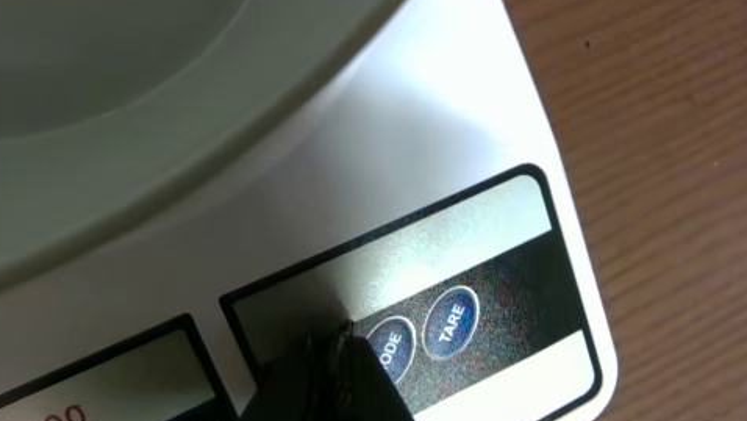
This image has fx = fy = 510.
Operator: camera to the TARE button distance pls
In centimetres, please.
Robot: 10.2 centimetres
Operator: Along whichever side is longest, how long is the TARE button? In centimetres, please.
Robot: 1.6 centimetres
